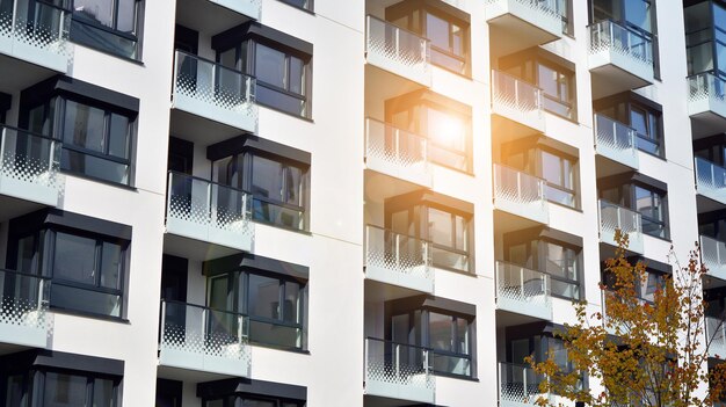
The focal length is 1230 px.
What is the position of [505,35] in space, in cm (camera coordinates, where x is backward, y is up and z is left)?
(-3700, 507, -428)

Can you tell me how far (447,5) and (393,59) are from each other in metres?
3.29

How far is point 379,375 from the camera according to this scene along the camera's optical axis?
30.0m

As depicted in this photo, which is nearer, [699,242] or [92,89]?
[92,89]

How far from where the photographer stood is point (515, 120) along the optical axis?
35.9m

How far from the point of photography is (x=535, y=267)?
1425 inches

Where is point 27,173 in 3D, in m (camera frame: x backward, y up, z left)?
(-23.88, 0.59, 6.53)

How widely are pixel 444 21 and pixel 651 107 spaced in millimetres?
10063

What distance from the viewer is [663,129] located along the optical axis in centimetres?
4184

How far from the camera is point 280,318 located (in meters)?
28.1

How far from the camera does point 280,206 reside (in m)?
28.8

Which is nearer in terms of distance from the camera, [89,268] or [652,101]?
[89,268]

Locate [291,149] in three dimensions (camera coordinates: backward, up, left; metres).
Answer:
(-29.19, 1.30, 1.70)

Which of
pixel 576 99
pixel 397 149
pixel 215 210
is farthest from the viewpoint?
pixel 576 99

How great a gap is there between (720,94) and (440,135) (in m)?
14.6

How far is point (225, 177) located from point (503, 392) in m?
10.1

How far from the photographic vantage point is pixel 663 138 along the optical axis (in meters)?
41.8

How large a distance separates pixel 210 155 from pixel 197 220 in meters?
2.71

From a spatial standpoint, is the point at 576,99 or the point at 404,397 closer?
the point at 404,397

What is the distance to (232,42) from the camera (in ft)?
96.5

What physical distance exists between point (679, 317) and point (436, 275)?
22.3 feet

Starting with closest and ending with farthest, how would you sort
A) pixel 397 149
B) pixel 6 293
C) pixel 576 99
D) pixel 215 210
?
pixel 6 293 → pixel 215 210 → pixel 397 149 → pixel 576 99

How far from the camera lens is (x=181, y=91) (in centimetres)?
2720
